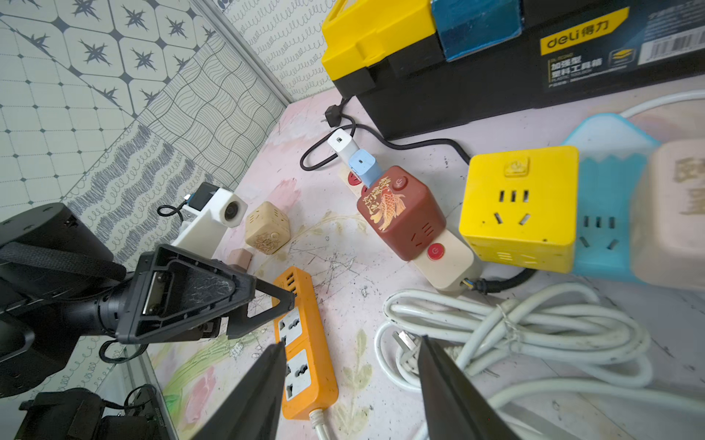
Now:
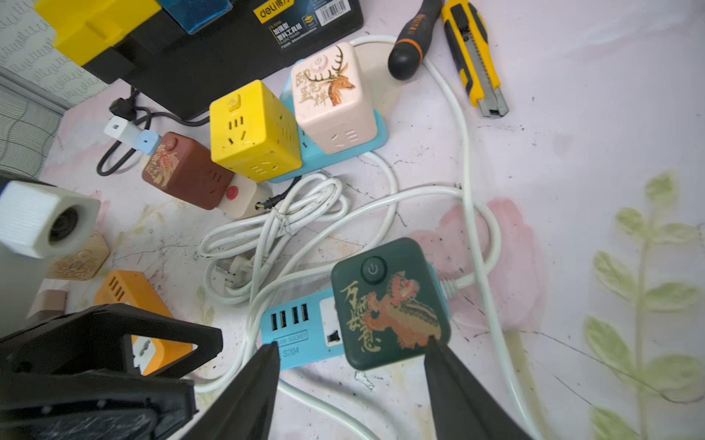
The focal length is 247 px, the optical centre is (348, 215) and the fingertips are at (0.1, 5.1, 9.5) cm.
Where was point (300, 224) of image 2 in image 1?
[541, 354]
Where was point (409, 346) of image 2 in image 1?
out of view
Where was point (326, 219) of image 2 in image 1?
[594, 373]
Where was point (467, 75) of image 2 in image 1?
out of view
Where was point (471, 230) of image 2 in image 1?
out of view
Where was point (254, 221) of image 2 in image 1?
[464, 307]
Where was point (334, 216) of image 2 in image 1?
[613, 378]
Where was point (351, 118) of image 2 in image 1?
out of view
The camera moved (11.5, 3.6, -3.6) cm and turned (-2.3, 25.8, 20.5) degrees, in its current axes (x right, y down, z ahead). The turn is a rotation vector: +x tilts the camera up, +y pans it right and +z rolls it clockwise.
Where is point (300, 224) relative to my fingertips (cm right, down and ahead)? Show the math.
In image 1: (541, 354)
Lens distortion: small
Corrected for the turn = (541, 354) rotated by (2.3, -25.8, -20.5) degrees = (426, 272)
Parallax in x = 426 - 300 = 126 px
Pixels from centre = 426 - 348 = 78 px
Depth = (focal length * move right - pixels from centre * move ahead) / parallax = (247 * 11.5 - 78 * (-3.6)) / 126 = (2840.5 - (-280.8)) / 126 = 3121.3 / 126 = 24.8 cm
Right of the camera = (x - centre x) * depth / focal length = (300 - 348) * 24.8 / 247 = -4.8 cm
Down from the camera = (y - centre y) * depth / focal length = (224 - 215) * 24.8 / 247 = 0.9 cm
From the fingertips = (right, down, depth) - fingertips = (-4.8, 0.9, 24.8) - (0.1, 5.1, 9.5) = (-4.9, -4.2, 15.3) cm
Would the fingertips close on that exact spot? no
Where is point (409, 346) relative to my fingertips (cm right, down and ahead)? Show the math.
In image 1: out of view, so can't triangulate
Depth by eye: about 12.1 cm
Right of the camera: about 3.0 cm
Down from the camera: about 6.0 cm
From the fingertips = (right, down, depth) - fingertips = (3.0, 6.0, 12.1) - (0.1, 5.1, 9.5) = (2.9, 0.9, 2.6) cm
Would the fingertips close on that exact spot? no
